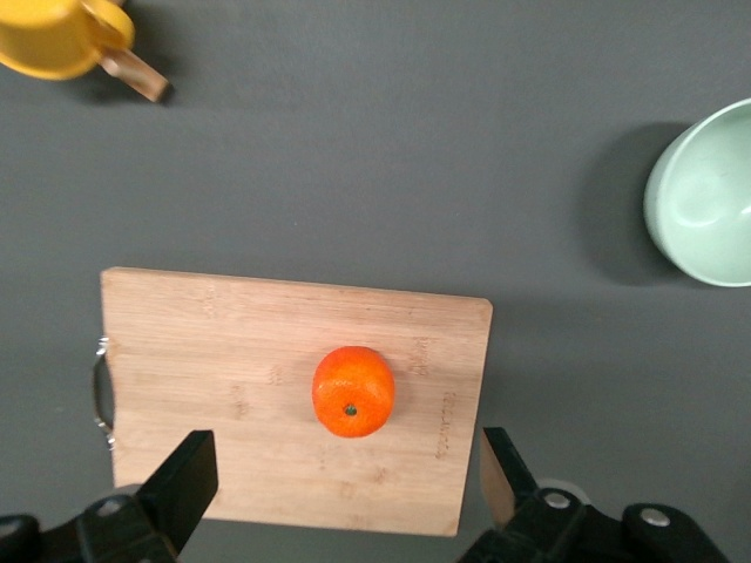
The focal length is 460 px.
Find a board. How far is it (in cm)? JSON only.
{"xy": [212, 365], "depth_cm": 40.1}
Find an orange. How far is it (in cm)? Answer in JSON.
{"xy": [353, 391], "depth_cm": 34.9}
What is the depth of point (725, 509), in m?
0.443
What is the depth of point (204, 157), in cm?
37.0
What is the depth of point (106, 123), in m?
0.364
